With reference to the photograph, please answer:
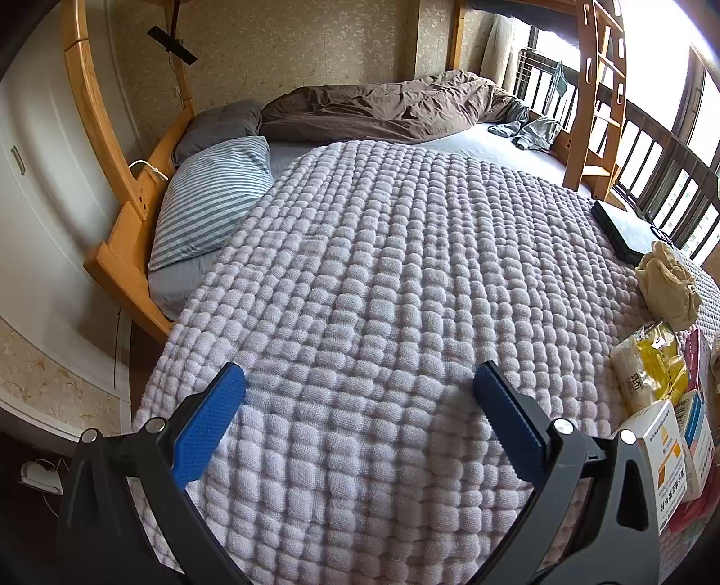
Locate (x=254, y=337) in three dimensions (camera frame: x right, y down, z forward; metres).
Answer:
(-0.047, 0.020, 0.120)

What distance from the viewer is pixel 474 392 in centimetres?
10.5

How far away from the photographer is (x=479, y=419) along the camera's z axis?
0.321 feet

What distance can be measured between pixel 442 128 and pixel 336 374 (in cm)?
147.4

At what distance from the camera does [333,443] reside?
9.4 centimetres

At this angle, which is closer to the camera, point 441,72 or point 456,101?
point 456,101

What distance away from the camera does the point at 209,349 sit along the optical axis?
0.12 m

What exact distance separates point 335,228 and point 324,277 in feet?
0.12

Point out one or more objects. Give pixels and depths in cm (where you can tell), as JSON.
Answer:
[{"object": "brown duvet", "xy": [383, 108], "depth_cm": 122.2}, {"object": "yellow snack wrapper", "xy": [653, 369]}, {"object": "crumpled beige paper bag", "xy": [671, 284]}, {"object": "striped pillow", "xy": [212, 198], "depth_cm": 65.8}, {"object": "lilac waffle blanket", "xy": [383, 279], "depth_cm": 13.9}, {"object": "black flat box", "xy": [623, 230]}]

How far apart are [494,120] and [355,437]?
6.393 feet

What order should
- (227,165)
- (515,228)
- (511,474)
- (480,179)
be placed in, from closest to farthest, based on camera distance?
(511,474) → (515,228) → (480,179) → (227,165)

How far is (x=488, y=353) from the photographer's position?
115 mm

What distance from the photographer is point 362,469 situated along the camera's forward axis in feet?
0.29

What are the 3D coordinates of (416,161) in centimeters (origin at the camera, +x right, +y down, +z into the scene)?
(5.0, -11.3, 21.2)

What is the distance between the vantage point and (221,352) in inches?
4.52

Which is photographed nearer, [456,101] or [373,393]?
[373,393]

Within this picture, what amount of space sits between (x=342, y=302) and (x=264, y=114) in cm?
154.5

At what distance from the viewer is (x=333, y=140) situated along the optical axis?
1046mm
